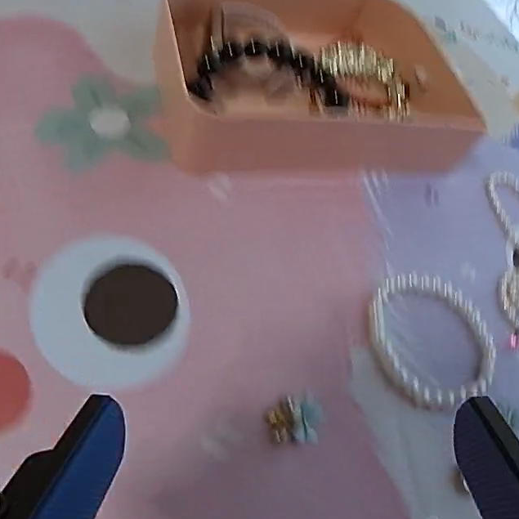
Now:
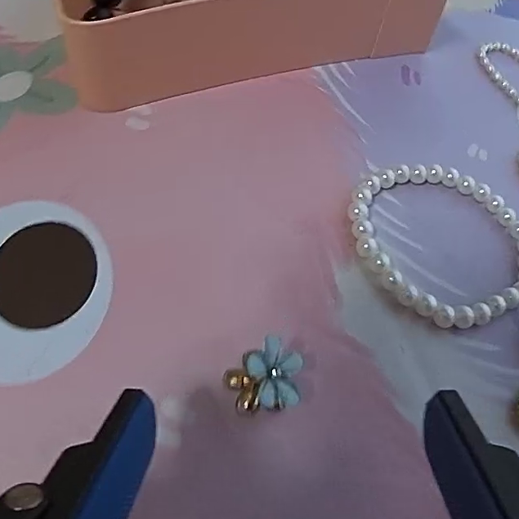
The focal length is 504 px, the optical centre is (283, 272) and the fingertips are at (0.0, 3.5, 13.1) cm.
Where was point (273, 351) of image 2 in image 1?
[304, 401]
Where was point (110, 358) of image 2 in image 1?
[182, 384]
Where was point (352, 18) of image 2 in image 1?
[402, 146]
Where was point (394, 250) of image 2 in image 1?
[395, 340]
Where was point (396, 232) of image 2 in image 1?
[399, 327]
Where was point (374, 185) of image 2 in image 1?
[389, 285]
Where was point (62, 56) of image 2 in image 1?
[158, 109]
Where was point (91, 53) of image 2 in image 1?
[194, 129]
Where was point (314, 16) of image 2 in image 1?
[373, 141]
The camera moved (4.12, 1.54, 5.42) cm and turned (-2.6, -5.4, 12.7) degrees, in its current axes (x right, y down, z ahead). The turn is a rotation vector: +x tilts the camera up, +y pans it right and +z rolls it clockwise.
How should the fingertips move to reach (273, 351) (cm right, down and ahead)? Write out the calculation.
Same point in image 1: (304, 401)
Lens distortion: small
Without the rotation = (304, 401) rotated by (2.6, 5.4, -12.7) degrees = (377, 365)
Parallax in x = 377 - 273 = 104 px
Pixels from centre = 377 - 283 = 94 px
Depth = (focal length × move right - pixels from centre × move ahead) / parallax = (504 × 4.12 - 94 × 5.42) / 104 = (2076.48 - 509.48) / 104 = 1567 / 104 = 15.1 cm
Right of the camera = (x - centre x) × depth / focal length = (273 - 283) × 15.1 / 504 = -0.3 cm
Down from the camera = (y - centre y) × depth / focal length = (351 - 272) × 15.1 / 504 = 2.4 cm
From the fingertips = (right, down, depth) - fingertips = (-0.3, 2.4, 15.1) - (0.0, 3.5, 13.1) = (-0.3, -1.1, 2.0) cm
Would closing now pinch that exact spot? no
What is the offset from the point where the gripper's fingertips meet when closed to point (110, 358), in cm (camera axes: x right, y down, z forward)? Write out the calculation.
Same point in image 1: (182, 384)
Lens distortion: small
Without the rotation = (182, 384) rotated by (2.6, 5.4, -12.7) degrees = (255, 373)
Parallax in x = 255 - 110 = 145 px
Pixels from centre = 255 - 283 = -28 px
Depth = (focal length × move right - pixels from centre × move ahead) / parallax = (504 × 4.12 - (-28) × 5.42) / 145 = (2076.48 - (-151.76)) / 145 = 2228.24 / 145 = 15.4 cm
Right of the camera ≈ -5.6 cm
Down from the camera ≈ 2.8 cm
From the fingertips = (right, down, depth) - fingertips = (-5.6, 2.8, 15.4) - (0.0, 3.5, 13.1) = (-5.6, -0.7, 2.3) cm
Would closing now pinch that exact spot? no
